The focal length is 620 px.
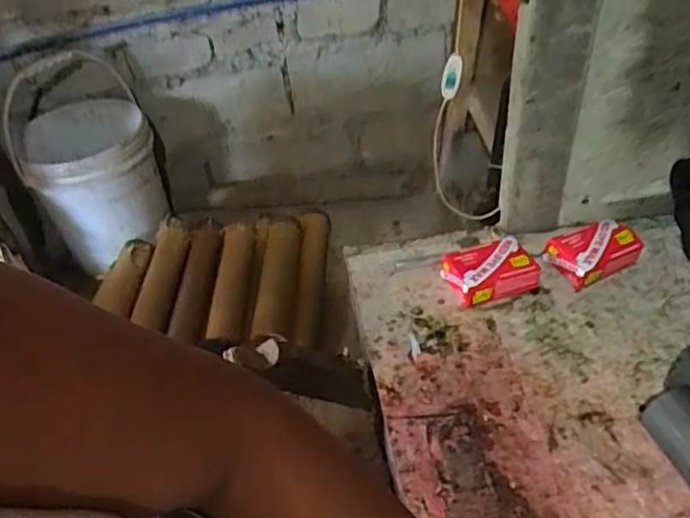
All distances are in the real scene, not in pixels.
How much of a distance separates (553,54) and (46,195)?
1134mm

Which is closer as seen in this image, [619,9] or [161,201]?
[619,9]

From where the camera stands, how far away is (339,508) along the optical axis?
35.6 centimetres

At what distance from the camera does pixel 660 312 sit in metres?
0.674

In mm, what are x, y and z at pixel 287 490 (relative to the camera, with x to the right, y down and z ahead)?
(-32, 129, 349)

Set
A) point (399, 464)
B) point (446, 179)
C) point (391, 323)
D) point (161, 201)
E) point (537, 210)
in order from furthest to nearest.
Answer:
1. point (446, 179)
2. point (161, 201)
3. point (537, 210)
4. point (391, 323)
5. point (399, 464)

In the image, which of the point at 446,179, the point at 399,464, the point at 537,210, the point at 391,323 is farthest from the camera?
the point at 446,179

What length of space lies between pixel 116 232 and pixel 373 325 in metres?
0.942

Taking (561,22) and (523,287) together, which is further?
(523,287)

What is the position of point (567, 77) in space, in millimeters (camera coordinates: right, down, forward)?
(222, -181, 621)

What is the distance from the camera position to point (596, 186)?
0.745 m

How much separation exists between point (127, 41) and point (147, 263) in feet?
1.622

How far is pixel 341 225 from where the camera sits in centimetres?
175.7

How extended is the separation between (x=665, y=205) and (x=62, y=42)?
123.3 centimetres

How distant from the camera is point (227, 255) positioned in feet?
4.699

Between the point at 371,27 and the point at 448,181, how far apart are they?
0.428m

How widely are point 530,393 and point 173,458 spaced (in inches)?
15.03

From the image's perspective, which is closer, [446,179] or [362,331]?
[362,331]

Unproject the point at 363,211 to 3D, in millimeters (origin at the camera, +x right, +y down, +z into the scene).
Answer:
(53, -135, 1790)

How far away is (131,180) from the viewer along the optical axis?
1.332m

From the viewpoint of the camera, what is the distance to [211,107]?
62.45 inches

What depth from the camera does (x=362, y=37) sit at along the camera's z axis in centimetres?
153.9

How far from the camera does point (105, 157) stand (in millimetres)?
1278
